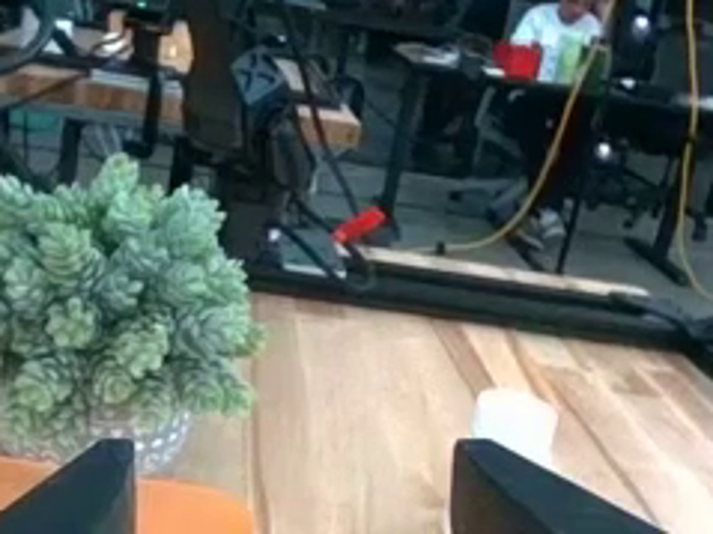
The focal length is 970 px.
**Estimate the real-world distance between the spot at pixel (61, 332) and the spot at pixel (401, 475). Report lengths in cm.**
22.1 centimetres

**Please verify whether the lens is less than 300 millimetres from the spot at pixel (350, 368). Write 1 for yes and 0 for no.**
0

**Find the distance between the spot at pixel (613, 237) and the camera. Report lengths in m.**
4.747 metres

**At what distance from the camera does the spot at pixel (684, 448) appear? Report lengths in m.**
0.634 metres

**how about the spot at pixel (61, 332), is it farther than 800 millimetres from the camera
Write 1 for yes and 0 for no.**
0

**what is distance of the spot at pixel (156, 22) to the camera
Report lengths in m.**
1.669 metres

